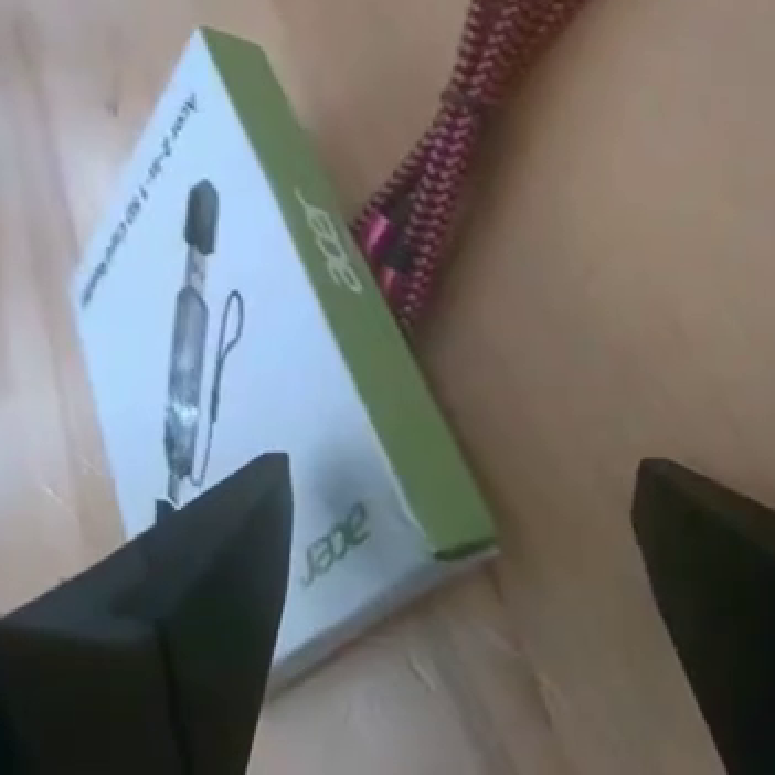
Operator: Which side of the fingers is the box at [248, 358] on, and how far over? Answer in m. Round it. Answer in a sentence.
Robot: To line the gripper up with the box, it needs to move 0.04 m left.
Operator: would 0.04 m of forward travel leave the gripper short of the box
Return a boolean.
Robot: False
Operator: The box: does the gripper go up or down in its camera picture to point straight at it? Answer in a sentence.
Robot: As shown by the wrist cam, the gripper reaches the box in aim by moving up.
